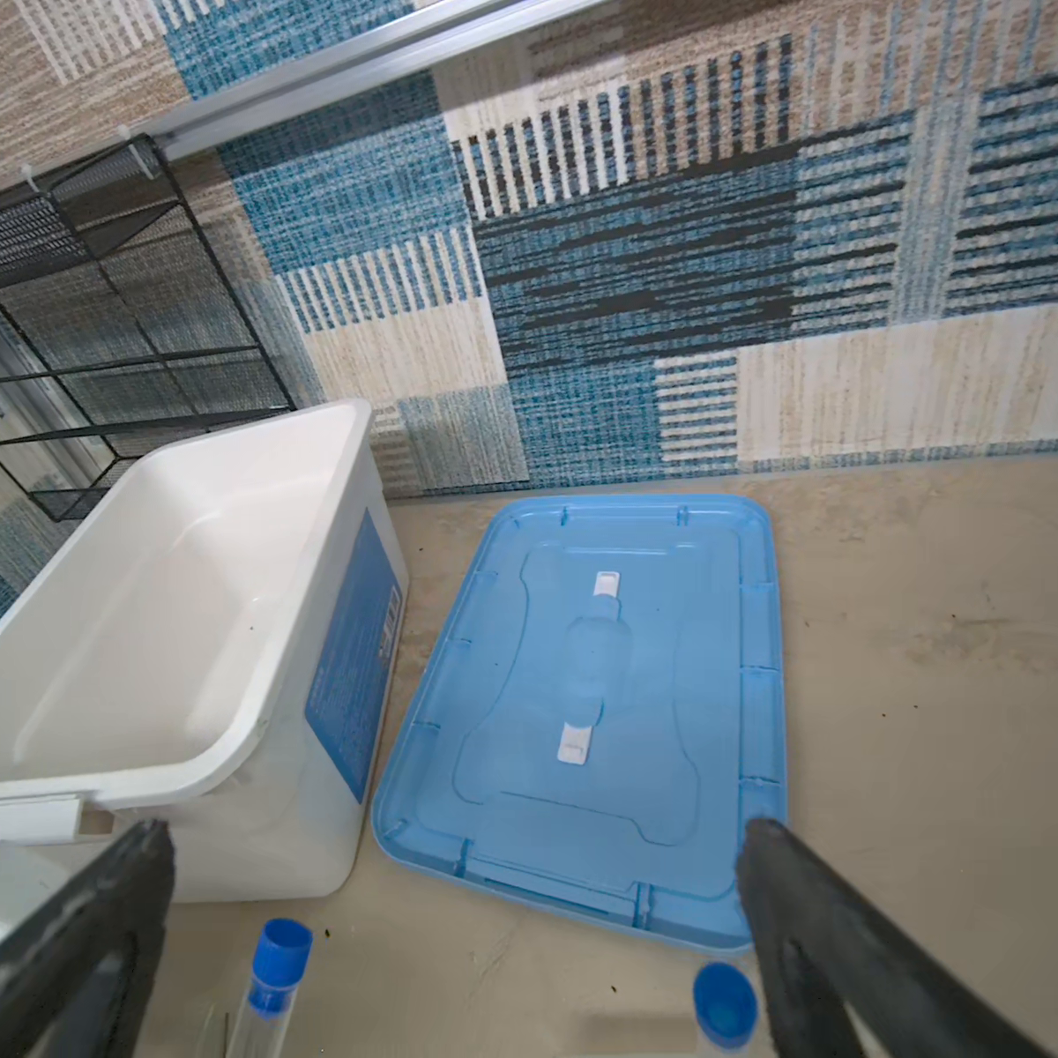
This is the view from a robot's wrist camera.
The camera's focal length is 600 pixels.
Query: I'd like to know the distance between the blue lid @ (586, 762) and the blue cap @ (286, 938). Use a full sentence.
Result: Measured in 3D, the distance from the blue lid @ (586, 762) to the blue cap @ (286, 938) is 25.4 cm.
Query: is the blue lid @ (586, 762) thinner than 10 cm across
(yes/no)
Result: no
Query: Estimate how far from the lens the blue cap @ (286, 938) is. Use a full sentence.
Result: The blue cap @ (286, 938) has a depth from the camera of 17.5 cm.
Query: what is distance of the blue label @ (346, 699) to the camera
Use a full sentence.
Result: The blue label @ (346, 699) is at a depth of 39.7 cm.
